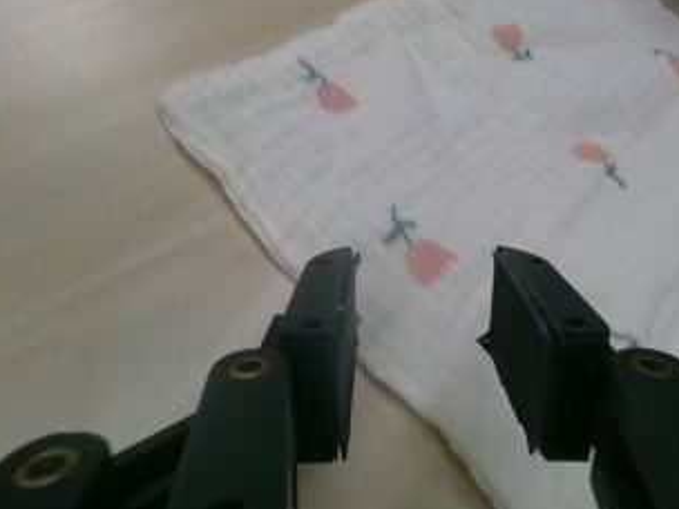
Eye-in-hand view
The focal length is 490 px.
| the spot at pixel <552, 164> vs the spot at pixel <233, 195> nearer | the spot at pixel <233, 195> |
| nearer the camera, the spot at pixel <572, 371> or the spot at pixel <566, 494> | the spot at pixel <572, 371> |
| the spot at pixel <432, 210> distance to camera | 170 millimetres |
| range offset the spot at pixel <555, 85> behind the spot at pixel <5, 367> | 96 millimetres |
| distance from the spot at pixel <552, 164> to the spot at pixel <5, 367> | 193 millimetres |
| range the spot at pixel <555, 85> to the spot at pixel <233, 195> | 160 millimetres |
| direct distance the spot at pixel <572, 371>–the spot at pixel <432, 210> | 107 millimetres |
